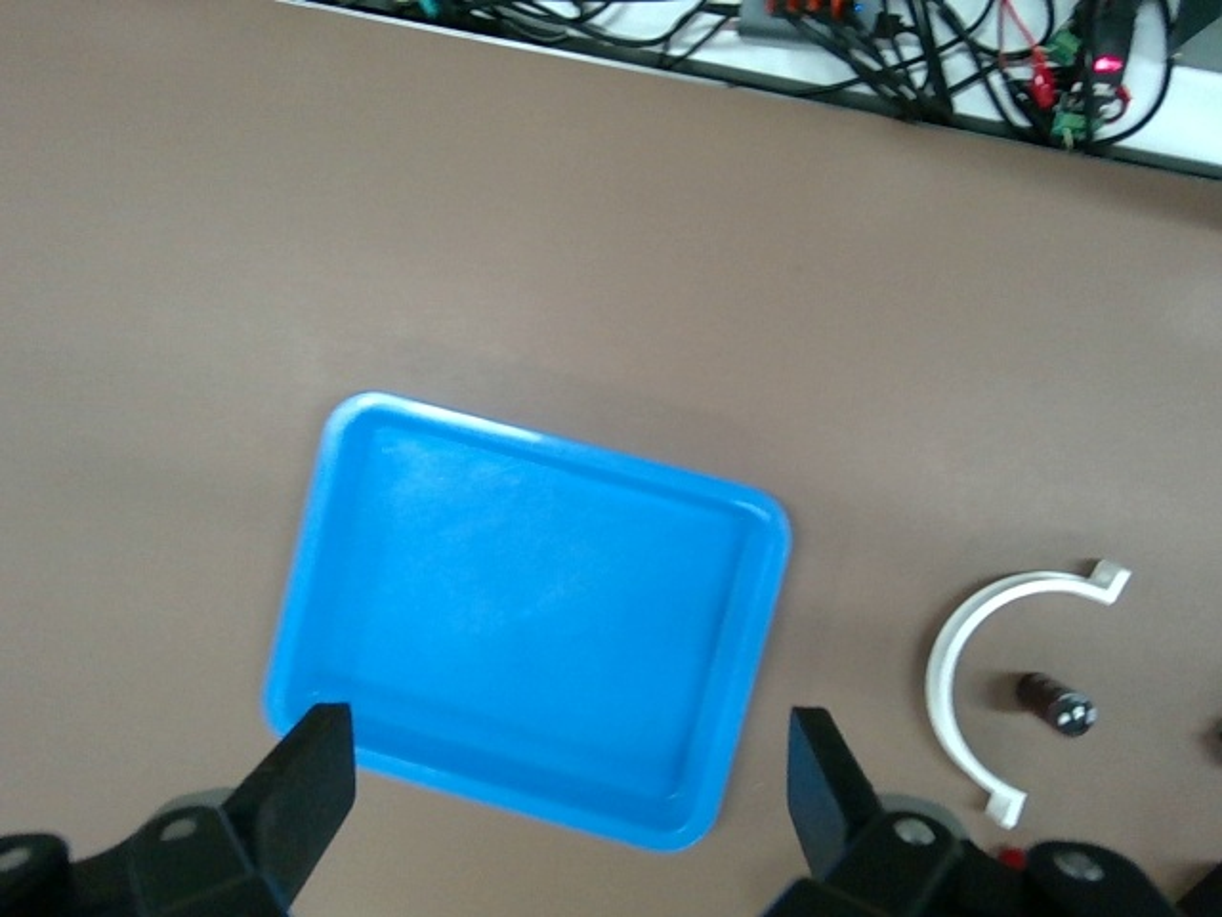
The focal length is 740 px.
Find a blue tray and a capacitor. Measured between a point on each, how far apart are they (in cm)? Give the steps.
Blue tray: at (531, 610), depth ~ 54.3 cm
Capacitor: at (1054, 702), depth ~ 48.6 cm
Offset across the image ~ 35.6 cm
Depth offset = 54.3 - 48.6 = 5.7 cm
Distance = sqrt(offset across the image**2 + depth offset**2) = sqrt(35.6**2 + 5.7**2) = 36.1 cm
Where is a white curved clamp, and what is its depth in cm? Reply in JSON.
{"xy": [1100, 587], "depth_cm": 50.6}
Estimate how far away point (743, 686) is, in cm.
51.1
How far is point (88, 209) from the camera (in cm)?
54.7
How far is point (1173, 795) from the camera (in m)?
0.530
